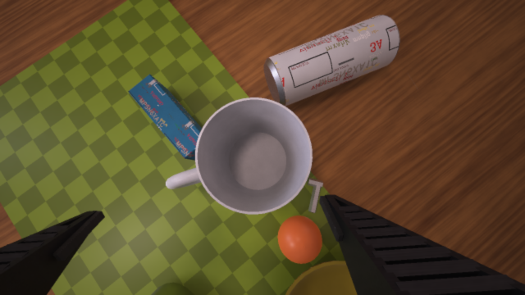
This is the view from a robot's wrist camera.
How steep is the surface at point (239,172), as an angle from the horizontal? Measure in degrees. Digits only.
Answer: 0
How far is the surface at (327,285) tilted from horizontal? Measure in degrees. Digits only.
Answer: 0
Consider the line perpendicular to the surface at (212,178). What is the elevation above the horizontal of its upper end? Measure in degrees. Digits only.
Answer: 4
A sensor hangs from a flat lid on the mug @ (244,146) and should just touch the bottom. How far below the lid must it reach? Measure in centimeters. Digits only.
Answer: 8.2
